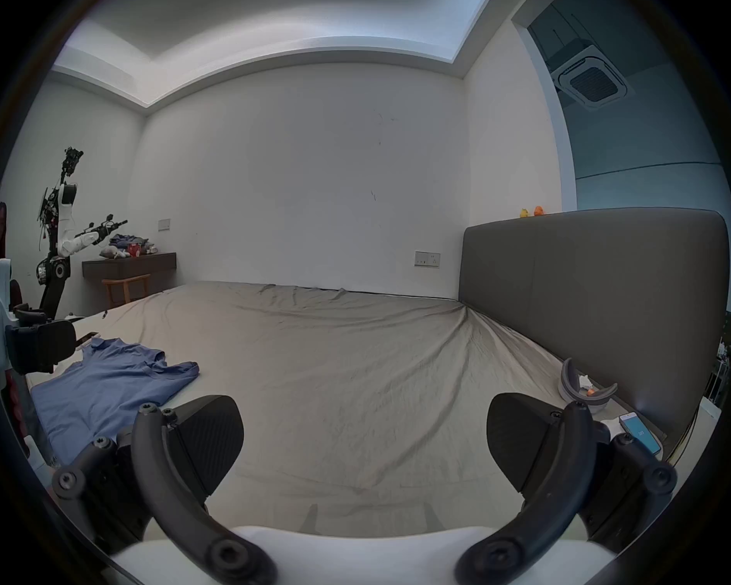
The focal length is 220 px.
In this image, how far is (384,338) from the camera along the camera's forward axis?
2.374 ft

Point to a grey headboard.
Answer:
(596,296)

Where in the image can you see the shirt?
(110, 380)

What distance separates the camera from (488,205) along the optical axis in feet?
3.64

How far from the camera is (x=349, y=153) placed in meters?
1.28

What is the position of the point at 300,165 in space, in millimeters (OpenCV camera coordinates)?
(-439, -859, 1288)

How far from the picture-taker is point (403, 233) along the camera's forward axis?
54.59 inches

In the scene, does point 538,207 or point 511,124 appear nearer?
point 538,207

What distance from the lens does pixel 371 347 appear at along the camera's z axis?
2.118 ft

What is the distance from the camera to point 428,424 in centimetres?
33.8

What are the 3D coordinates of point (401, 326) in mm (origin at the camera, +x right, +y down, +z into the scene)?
(139, 132, 845)

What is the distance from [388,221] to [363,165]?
42.2 centimetres

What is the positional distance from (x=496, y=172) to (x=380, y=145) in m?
0.76

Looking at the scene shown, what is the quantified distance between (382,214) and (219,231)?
47.08 inches

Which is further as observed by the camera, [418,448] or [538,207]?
[538,207]

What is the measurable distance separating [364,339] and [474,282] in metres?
0.84

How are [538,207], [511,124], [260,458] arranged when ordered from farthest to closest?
[511,124] > [538,207] > [260,458]

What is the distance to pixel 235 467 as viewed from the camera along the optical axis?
0.683 ft

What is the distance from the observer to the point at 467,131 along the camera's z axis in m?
1.22
